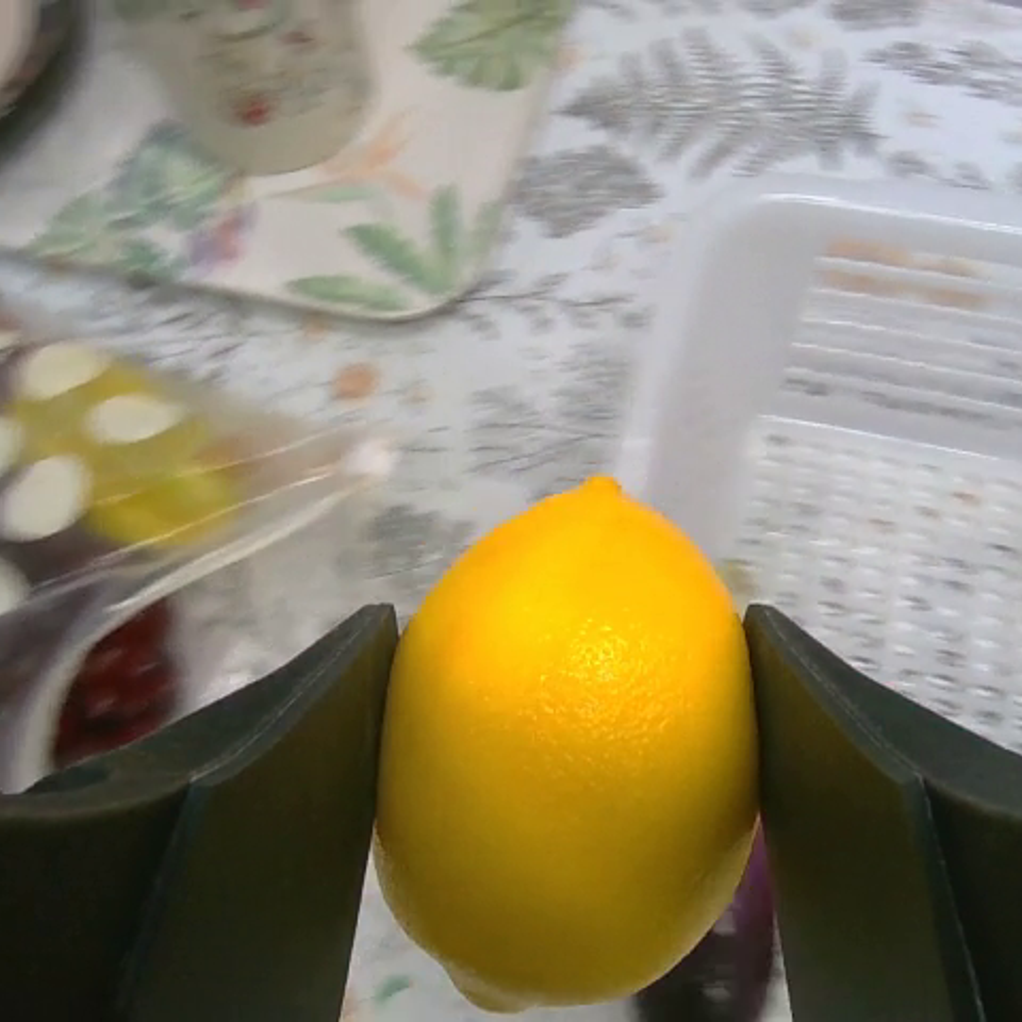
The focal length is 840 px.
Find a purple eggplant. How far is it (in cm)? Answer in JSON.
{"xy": [718, 984], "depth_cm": 25.1}
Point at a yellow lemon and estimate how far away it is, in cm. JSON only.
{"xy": [567, 808], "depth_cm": 11.4}
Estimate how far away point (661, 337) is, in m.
0.259
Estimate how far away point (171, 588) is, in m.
0.283
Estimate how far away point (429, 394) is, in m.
0.374
